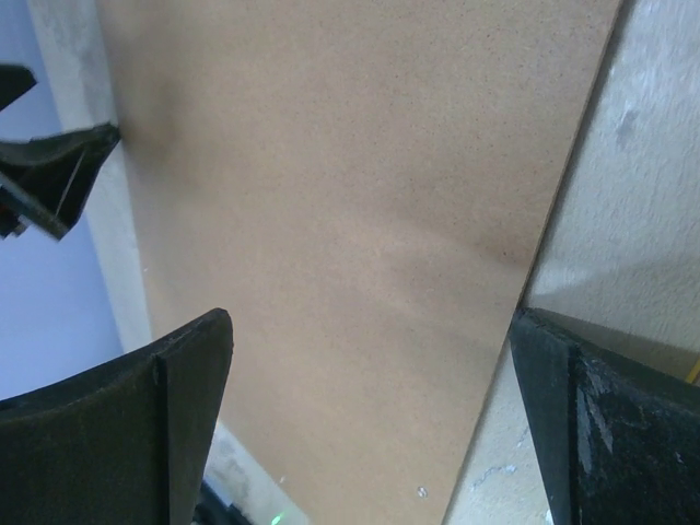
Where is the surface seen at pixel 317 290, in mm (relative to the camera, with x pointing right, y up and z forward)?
(-15, -13, 225)

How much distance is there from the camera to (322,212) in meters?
0.204

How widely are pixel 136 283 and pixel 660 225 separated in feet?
1.363

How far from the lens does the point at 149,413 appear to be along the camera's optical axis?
9.5 centimetres

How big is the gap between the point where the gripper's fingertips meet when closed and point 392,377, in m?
0.065

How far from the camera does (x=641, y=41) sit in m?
0.101

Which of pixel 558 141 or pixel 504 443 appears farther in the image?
pixel 504 443

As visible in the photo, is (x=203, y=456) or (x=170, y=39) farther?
(x=170, y=39)

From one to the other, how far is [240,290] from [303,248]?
78mm

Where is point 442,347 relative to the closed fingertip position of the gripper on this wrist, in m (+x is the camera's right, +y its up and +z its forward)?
(0.028, -0.014, 0.027)

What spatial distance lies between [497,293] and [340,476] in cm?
17.2

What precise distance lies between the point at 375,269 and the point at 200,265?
16.5 centimetres

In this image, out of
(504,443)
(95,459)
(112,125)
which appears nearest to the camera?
(95,459)

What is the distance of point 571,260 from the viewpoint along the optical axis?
0.422ft

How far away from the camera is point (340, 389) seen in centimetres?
23.8

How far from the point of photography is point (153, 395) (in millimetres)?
98

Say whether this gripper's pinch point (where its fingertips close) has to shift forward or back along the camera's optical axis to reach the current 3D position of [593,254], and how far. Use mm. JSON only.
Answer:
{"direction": "back", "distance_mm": 26}

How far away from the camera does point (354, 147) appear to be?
177mm

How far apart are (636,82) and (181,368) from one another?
12.2 centimetres

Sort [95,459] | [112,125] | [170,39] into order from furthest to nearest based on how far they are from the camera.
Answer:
[112,125]
[170,39]
[95,459]

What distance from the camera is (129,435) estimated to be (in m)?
0.089

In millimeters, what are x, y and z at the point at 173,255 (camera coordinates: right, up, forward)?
(-125, 5, 345)

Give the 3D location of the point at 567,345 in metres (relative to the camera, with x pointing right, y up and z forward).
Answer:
(0.050, -0.019, 0.106)

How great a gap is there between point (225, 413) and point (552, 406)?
0.312m

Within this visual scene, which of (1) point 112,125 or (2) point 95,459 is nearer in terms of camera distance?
(2) point 95,459

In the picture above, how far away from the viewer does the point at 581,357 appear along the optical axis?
0.322 ft

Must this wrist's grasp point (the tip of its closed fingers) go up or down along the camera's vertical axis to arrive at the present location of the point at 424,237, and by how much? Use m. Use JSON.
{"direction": "up", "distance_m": 0.026}
